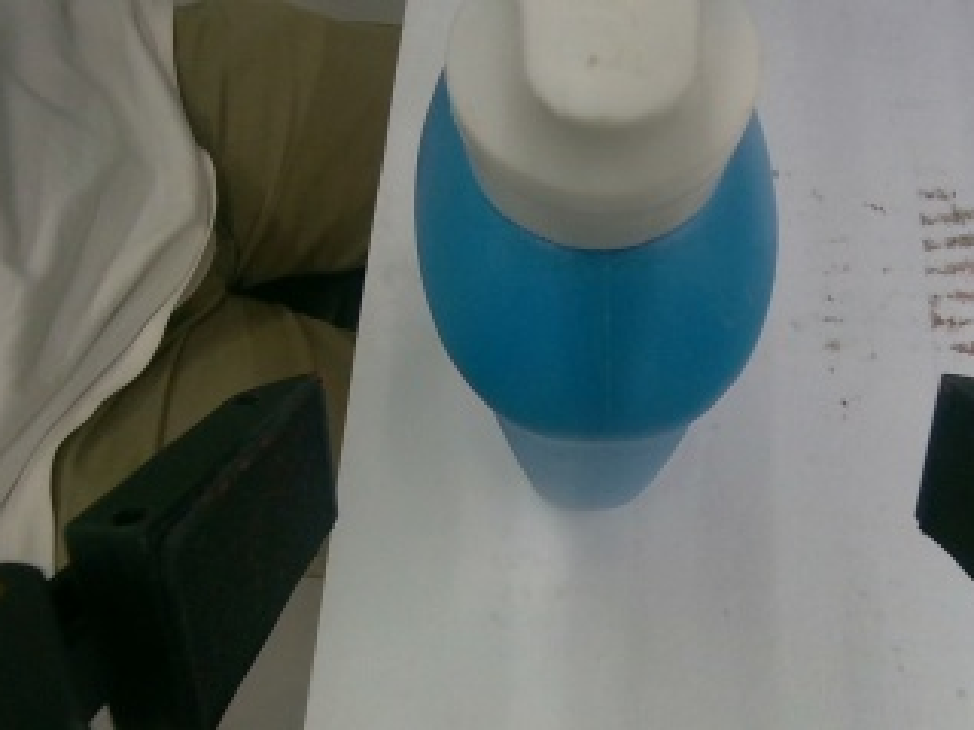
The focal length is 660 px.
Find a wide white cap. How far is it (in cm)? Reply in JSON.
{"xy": [601, 86], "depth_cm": 5.5}
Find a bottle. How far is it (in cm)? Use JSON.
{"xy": [598, 214], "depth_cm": 6.7}
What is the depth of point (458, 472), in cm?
24.2
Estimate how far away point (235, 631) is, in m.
0.07
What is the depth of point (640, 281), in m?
0.08
